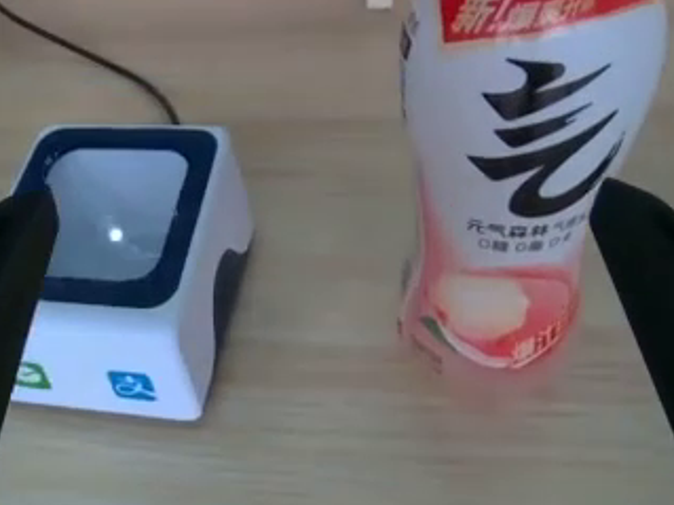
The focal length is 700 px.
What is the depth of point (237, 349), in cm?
31.1
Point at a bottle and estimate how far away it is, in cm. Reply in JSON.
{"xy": [531, 43], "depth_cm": 15.2}
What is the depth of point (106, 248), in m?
0.28
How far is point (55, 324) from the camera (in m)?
0.26
